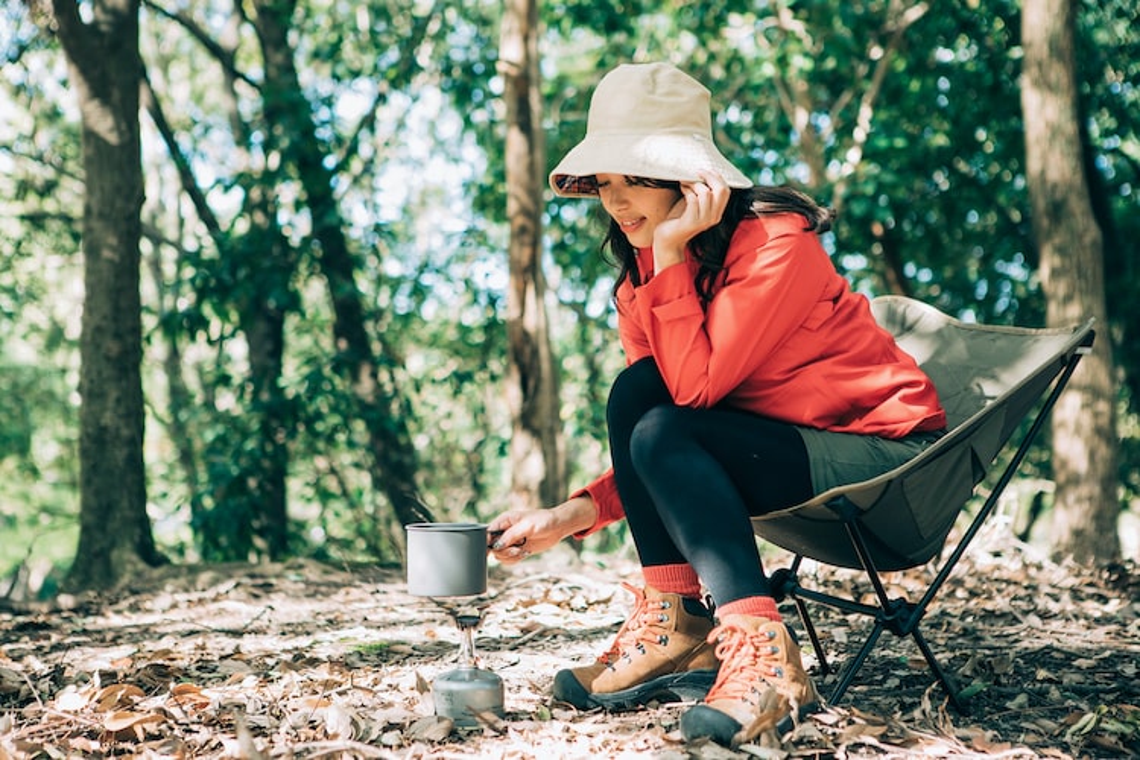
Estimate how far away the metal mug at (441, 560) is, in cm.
181.6
